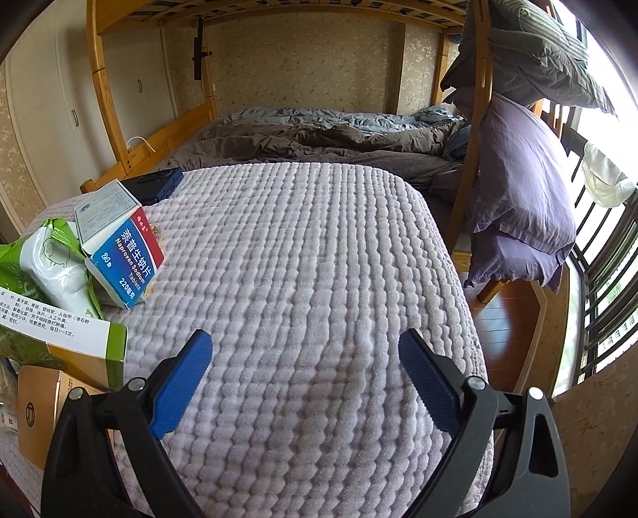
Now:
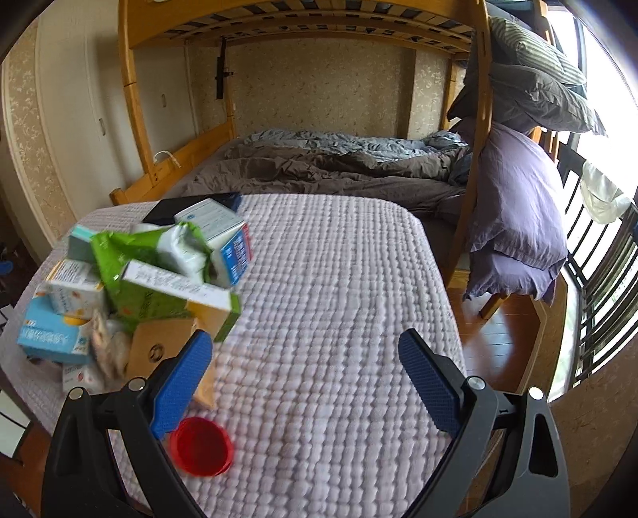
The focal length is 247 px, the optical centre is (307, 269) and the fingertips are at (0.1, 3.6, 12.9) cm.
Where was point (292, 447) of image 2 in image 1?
out of view
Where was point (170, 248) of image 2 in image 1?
[32, 263]
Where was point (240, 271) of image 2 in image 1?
[141, 281]
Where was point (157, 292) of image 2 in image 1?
[13, 332]
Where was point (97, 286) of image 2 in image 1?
out of view
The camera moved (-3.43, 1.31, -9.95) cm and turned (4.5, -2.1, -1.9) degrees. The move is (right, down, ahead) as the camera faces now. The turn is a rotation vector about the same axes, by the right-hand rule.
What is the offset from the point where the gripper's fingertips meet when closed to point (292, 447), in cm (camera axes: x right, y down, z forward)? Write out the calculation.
Same point in image 1: out of view, so can't triangulate
Depth ≈ 13.9 cm
Right of the camera ≈ -1.1 cm
Down from the camera ≈ 12.5 cm
Offset = (right, down, depth) − fingertips = (-1.1, 12.5, 13.9) − (0.1, 3.6, 12.9) = (-1.2, 8.9, 1.0) cm
If I closed now, would that point be between the fingertips? no
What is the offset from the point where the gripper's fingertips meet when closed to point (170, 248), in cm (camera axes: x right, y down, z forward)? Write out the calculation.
Same point in image 1: (32, 263)
Lens distortion: too large to triangulate
Depth ≈ 17.2 cm
Right of the camera ≈ -10.8 cm
Down from the camera ≈ -1.6 cm
Offset = (right, down, depth) − fingertips = (-10.8, -1.6, 17.2) − (0.1, 3.6, 12.9) = (-10.9, -5.2, 4.3) cm
If I closed now, would that point be between the fingertips? no
